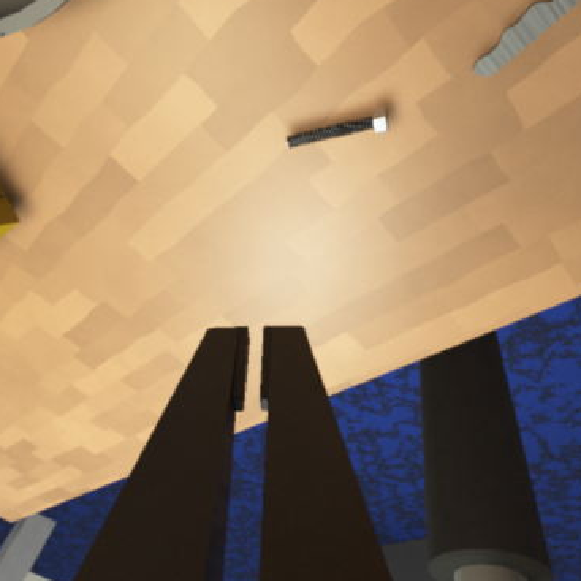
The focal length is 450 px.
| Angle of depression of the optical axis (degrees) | 48 degrees |
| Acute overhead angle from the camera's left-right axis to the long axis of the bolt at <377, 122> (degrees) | 17 degrees |
